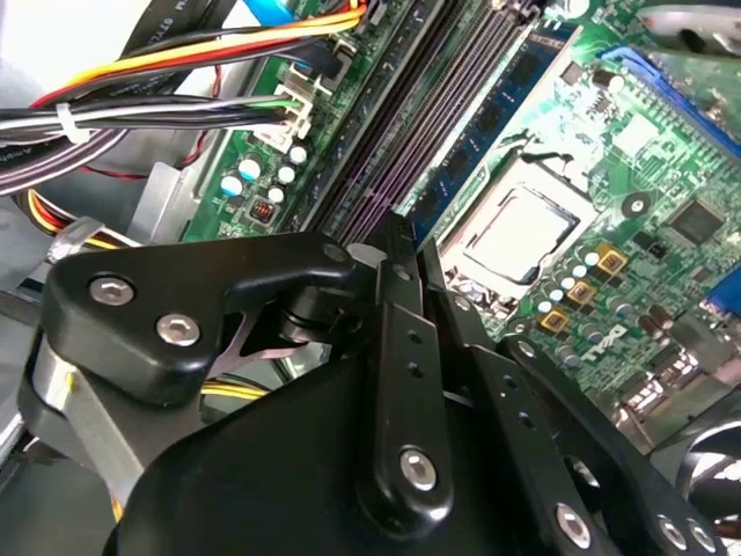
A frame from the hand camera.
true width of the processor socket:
5cm
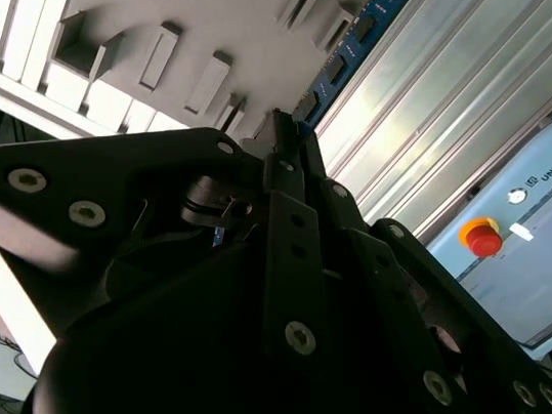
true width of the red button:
3cm
